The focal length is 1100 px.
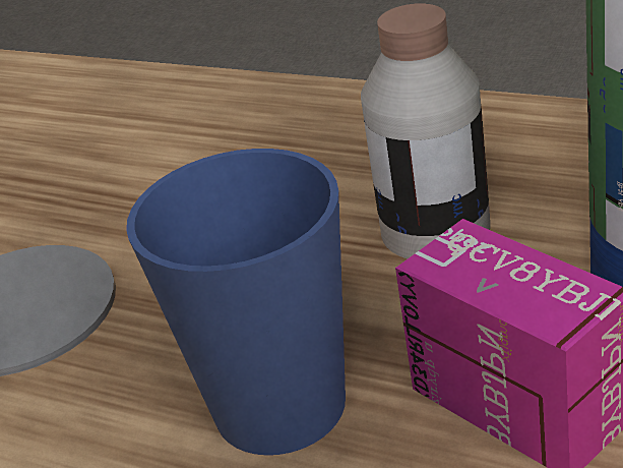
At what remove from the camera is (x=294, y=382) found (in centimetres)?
41.3

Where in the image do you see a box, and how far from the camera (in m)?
(519,344), 0.384 m

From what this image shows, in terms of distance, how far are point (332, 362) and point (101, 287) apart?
0.16 m

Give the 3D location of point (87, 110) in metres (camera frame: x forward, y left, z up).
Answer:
(0.712, 0.144, 0.080)

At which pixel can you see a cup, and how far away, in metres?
(257,307), 0.384 metres

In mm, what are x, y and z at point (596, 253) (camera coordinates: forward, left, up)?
(466, -120, -8)

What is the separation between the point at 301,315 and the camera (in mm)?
396

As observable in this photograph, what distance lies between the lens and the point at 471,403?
42.7 centimetres

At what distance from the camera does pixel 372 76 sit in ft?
1.62

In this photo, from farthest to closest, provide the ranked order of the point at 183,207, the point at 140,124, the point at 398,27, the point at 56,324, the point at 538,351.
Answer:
the point at 140,124 > the point at 56,324 > the point at 398,27 > the point at 183,207 > the point at 538,351

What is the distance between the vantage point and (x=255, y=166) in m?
0.43

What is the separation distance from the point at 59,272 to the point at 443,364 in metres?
0.22

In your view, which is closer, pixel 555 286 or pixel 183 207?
pixel 555 286

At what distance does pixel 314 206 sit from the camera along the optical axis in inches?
16.81

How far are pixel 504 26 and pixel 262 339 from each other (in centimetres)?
196.9

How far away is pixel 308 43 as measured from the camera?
2346mm

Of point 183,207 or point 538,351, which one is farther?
point 183,207

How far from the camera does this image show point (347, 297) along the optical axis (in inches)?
20.18

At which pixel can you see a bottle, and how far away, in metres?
[423, 131], 0.484 metres

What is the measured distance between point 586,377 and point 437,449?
72 mm
